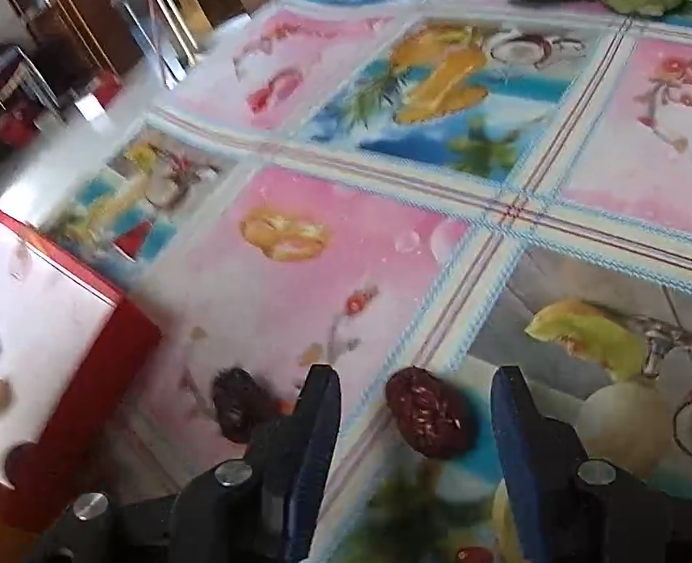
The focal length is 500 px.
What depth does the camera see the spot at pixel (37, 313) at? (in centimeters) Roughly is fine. 25
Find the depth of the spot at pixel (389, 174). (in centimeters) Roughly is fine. 21
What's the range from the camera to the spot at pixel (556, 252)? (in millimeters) 153
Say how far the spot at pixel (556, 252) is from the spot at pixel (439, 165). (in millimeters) 68
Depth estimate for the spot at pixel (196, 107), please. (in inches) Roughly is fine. 13
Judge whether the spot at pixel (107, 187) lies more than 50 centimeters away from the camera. No.
